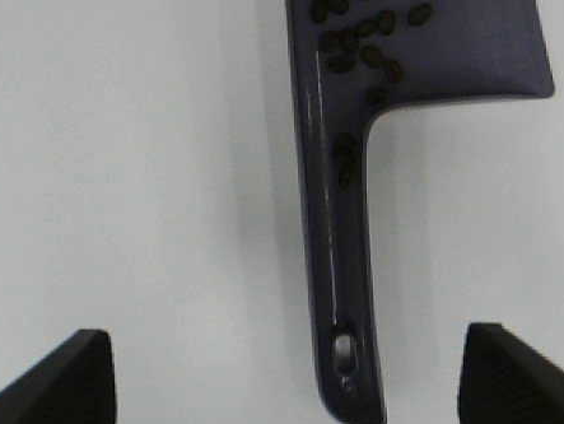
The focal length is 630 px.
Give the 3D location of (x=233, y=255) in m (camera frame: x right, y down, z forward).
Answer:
(-0.023, 0.021, 0.298)

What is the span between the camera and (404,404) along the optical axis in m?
0.31

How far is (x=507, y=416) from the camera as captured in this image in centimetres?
10.0

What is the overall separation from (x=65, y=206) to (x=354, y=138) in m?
0.14

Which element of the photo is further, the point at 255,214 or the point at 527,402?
the point at 255,214

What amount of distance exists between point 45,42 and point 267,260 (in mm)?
141

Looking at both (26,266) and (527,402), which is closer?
(527,402)

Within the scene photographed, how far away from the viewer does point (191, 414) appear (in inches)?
12.16

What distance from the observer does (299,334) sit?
303 millimetres

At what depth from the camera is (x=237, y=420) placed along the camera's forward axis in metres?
0.31

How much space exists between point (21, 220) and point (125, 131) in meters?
0.07

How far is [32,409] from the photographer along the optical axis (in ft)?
0.29

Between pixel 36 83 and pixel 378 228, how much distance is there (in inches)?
6.71

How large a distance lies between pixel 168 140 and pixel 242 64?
0.05 m

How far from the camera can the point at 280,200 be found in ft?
0.96

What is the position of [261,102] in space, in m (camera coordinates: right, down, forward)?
(-0.009, -0.050, 0.288)

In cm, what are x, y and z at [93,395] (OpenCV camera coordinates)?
(-3.2, 3.1, 10.7)

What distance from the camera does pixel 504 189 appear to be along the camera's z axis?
293 mm

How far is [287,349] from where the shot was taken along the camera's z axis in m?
0.30

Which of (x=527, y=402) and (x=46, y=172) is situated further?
(x=46, y=172)

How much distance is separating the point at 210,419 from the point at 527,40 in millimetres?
232
